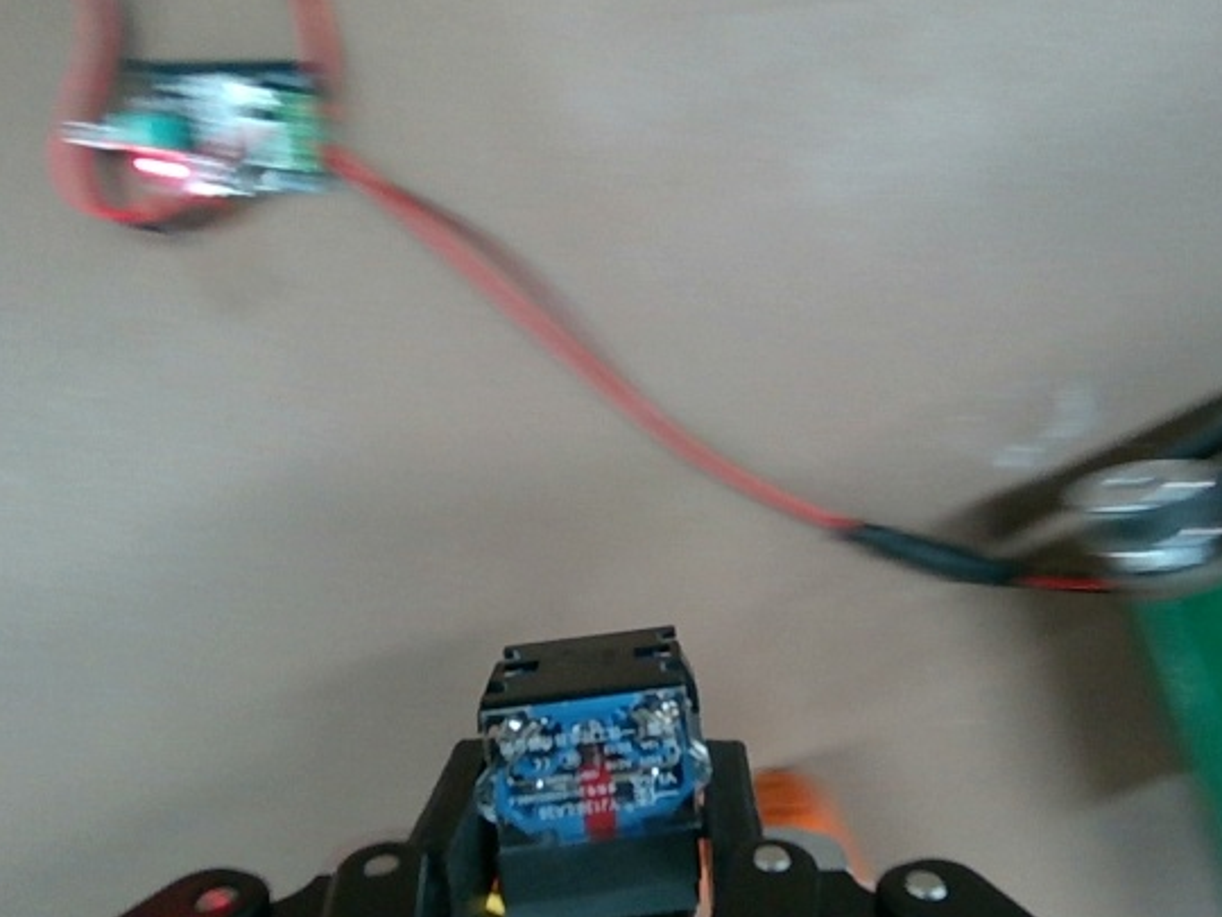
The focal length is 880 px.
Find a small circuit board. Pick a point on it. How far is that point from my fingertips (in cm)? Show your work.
Where the fingertips would meet: pixel (601, 790), depth ≈ 16.4 cm
Small circuit board: pixel (200, 130), depth ≈ 24.1 cm
Ahead = object depth − fingertip depth = 24.1 − 16.4 = 7.7 cm
Right of the fingertips ≈ -11.6 cm
Down from the fingertips ≈ -15.3 cm
Distance = √(ahead² + right² + down²) = √(7.7² + (-11.6)² + (-15.3)²) = 20.7 cm
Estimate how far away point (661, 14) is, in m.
0.25
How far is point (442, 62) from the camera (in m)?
0.25
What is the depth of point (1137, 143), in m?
0.26
